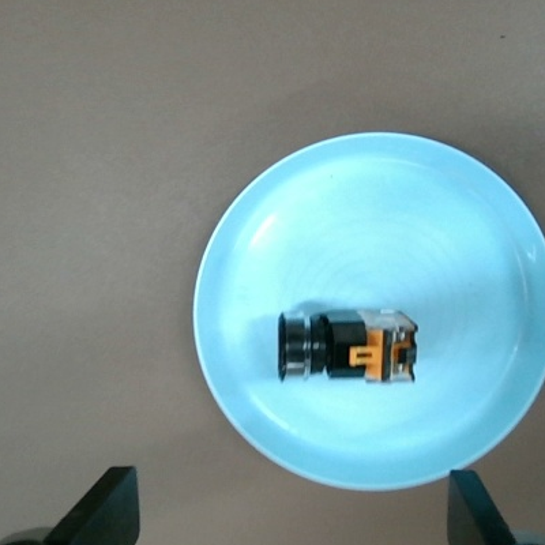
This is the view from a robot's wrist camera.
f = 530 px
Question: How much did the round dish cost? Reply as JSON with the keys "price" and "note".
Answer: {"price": null, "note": "The price can't be told from the photo."}

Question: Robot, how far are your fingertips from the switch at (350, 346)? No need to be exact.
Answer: 4 inches away.

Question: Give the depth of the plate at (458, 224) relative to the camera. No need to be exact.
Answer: The plate at (458, 224) sits about 11 inches away.

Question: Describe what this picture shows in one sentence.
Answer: A small black, orange and clear component lies on a light blue plate on a plain brownish-grey surface, with two dark gripper fingers at the bottom edge.

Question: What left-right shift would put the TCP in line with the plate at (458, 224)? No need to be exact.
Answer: It's 3 inches to the right.

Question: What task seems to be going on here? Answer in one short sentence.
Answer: A gripper seems to be picking up a small part from a plate or placing it there.

